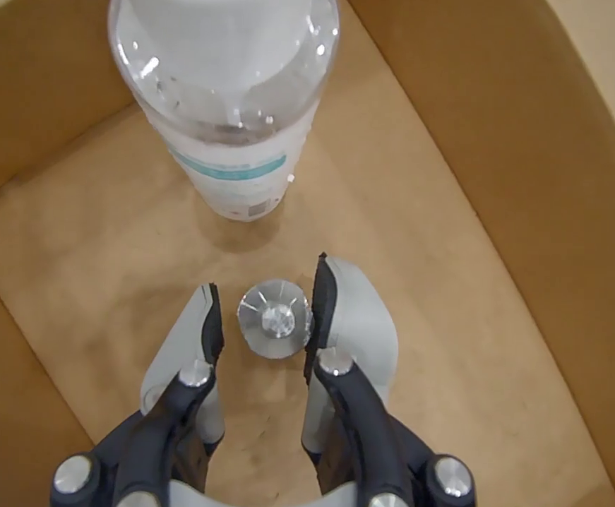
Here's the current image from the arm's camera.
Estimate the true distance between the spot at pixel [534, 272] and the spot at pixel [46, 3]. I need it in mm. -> 200mm
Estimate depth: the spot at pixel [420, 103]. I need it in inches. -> 6.3in
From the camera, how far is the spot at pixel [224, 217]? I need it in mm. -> 146mm
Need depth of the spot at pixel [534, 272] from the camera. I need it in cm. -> 15.2cm
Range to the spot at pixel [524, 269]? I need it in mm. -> 157mm
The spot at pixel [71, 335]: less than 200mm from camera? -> Yes
